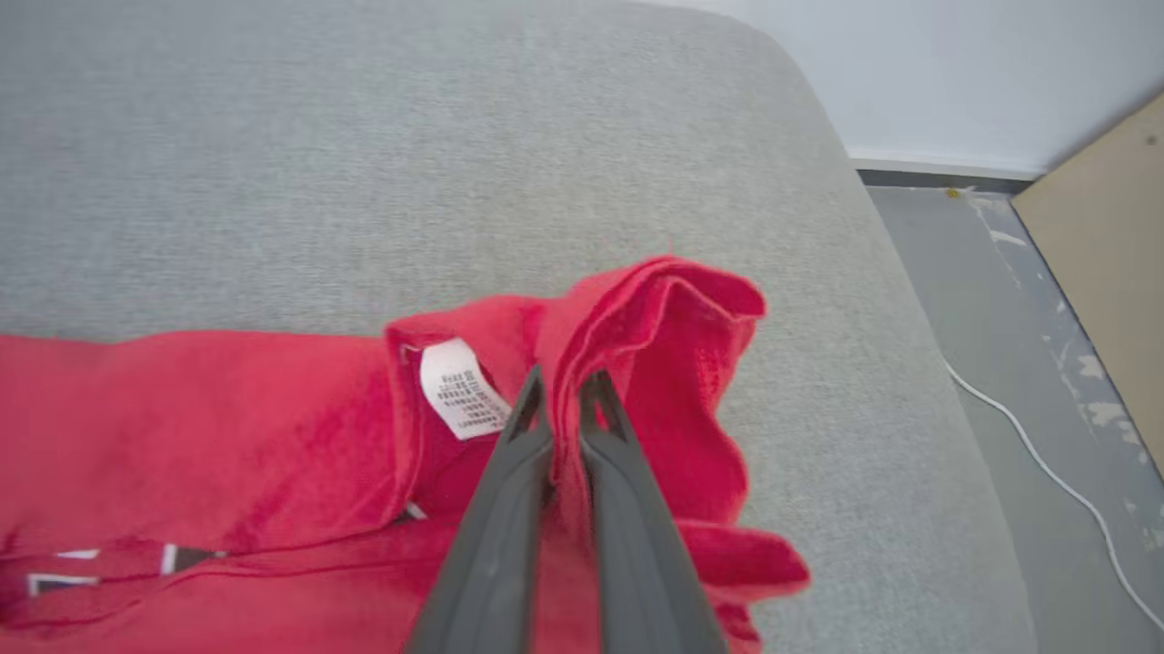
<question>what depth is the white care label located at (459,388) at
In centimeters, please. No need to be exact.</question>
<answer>About 13 cm</answer>
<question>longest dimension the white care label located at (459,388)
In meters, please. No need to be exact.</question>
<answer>About 0.03 m</answer>
